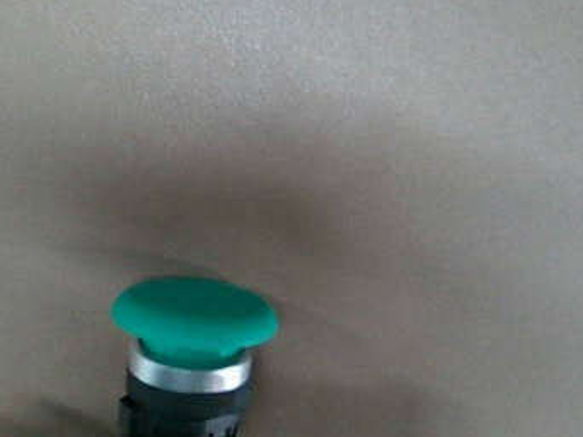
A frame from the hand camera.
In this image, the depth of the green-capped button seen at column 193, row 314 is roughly 0.150 m.
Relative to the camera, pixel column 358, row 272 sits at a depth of 0.173 m.
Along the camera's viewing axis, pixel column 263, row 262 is 0.172 m out.
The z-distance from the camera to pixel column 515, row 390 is 0.179 m.
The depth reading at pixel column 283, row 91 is 0.166 m.
